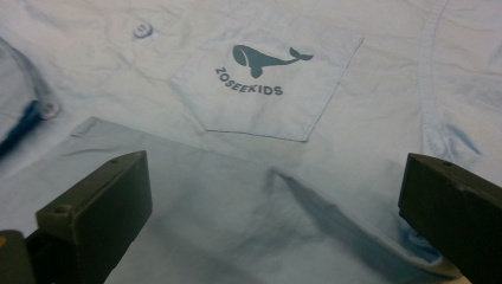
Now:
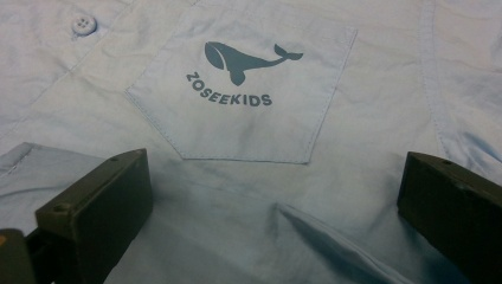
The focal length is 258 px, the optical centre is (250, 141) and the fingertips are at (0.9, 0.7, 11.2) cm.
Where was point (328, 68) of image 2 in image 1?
[333, 67]
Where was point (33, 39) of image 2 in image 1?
[105, 39]
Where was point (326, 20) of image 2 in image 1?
[336, 30]
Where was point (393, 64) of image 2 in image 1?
[392, 65]
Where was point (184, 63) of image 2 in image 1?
[215, 60]
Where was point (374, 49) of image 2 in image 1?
[377, 53]
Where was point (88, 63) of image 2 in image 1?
[142, 58]
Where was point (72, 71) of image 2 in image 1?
[130, 63]
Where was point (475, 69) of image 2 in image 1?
[469, 71]
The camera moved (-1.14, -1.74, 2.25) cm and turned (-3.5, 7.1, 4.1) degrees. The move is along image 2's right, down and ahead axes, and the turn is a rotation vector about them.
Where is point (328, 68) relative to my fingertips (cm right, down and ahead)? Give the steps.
In image 1: (333, 67)
Lens distortion: small
Corrected for the turn = (333, 67) rotated by (3.5, -7.1, -4.1) degrees = (294, 48)
Parallax in x = 294 - 328 = -34 px
Pixels from centre = 294 - 250 = 44 px
Depth = (focal length * move right - pixels from centre * move ahead) / parallax = (258 * (-1.14) - 44 * 2.25) / (-34) = (-294.12 - 99) / (-34) = -393.12 / (-34) = 11.6 cm
Right of the camera = (x - centre x) * depth / focal length = (328 - 250) * 11.6 / 258 = 3.5 cm
Down from the camera = (y - centre y) * depth / focal length = (68 - 141) * 11.6 / 258 = -3.3 cm
From the fingertips = (right, down, depth) - fingertips = (3.5, -3.3, 11.6) - (0.9, 0.7, 11.2) = (2.6, -4.0, 0.4) cm
Would closing now pinch that exact spot? no
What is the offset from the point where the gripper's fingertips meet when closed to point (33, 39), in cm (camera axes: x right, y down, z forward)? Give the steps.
In image 1: (105, 39)
Lens distortion: small
Corrected for the turn = (105, 39) rotated by (3.5, -7.1, -4.1) degrees = (46, 24)
Parallax in y = 24 - 39 = -15 px
Pixels from centre = 24 - 141 = -117 px
Depth = (focal length * move down - pixels from centre * move ahead) / parallax = (258 * (-1.74) - (-117) * 2.25) / (-15) = (-448.92 - (-263.25)) / (-15) = -185.67 / (-15) = 12.4 cm
Right of the camera = (x - centre x) * depth / focal length = (33 - 250) * 12.4 / 258 = -10.4 cm
Down from the camera = (y - centre y) * depth / focal length = (39 - 141) * 12.4 / 258 = -4.9 cm
From the fingertips = (right, down, depth) - fingertips = (-10.4, -4.9, 12.4) - (0.9, 0.7, 11.2) = (-11.3, -5.6, 1.2) cm
Would closing now pinch that exact spot? no
